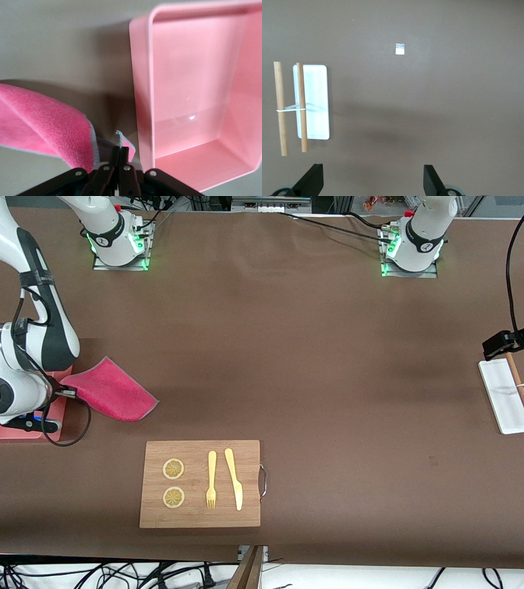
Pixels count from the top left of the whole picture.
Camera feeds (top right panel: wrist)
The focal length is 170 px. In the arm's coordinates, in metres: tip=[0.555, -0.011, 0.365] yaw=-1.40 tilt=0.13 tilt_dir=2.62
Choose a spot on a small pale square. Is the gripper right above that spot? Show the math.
Small pale square: at (400, 49)
Where the gripper would land: (391, 101)
Error right in the image ≈ 0.028 m
Error up in the image ≈ 0.152 m
Image right, in the arm's axes = (cos(yaw), sin(yaw)) = (cos(-1.40), sin(-1.40)) = (0.170, -0.985)
Image up, in the arm's axes = (-sin(yaw), cos(yaw)) = (0.985, 0.170)
Move = error right × image right + error up × image up = 0.028 × (0.170, -0.985) + 0.152 × (0.985, 0.170) = (0.154, -0.002) m
New position = tip + move = (0.555, -0.011) + (0.154, -0.002) = (0.709, -0.013) m
Distance to move = √(0.154² + (-0.002)²) = 0.154 m
Lined up (within 0.02 m)? 0.154 ≥ 0.02, so no
